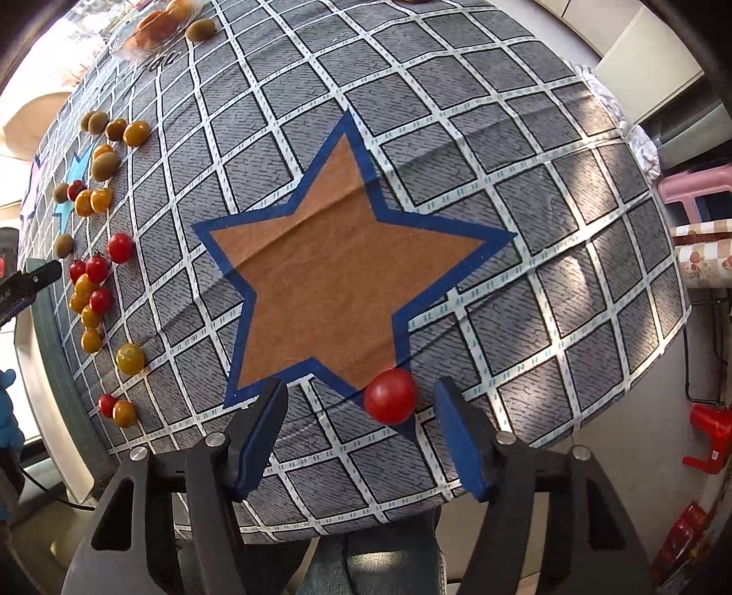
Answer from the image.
How wide should I open the fingers to get around the red cherry tomato seen at <390, 399>? I need it in mm.
Roughly 24 mm.
i need the depth for the orange star
I need it in mm.
Roughly 126 mm.
How far into the scene is the red cherry tomato seen at <390, 399>, counting from the camera? I need it in mm.
Roughly 111 mm.
